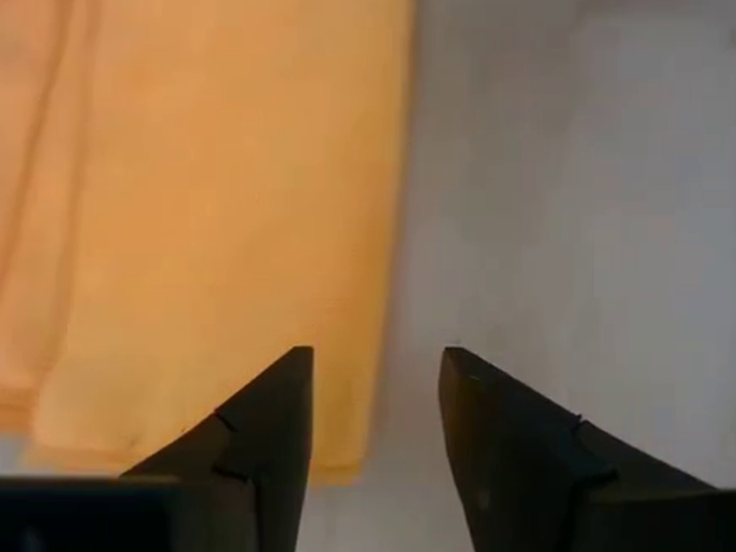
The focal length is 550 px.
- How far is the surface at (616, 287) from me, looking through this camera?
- approx. 16.1 cm
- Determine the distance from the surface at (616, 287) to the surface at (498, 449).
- approx. 9.7 cm
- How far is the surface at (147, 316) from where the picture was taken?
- approx. 17.4 cm
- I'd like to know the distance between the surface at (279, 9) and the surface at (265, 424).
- approx. 16.5 cm
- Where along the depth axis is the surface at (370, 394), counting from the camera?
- approx. 16.2 cm
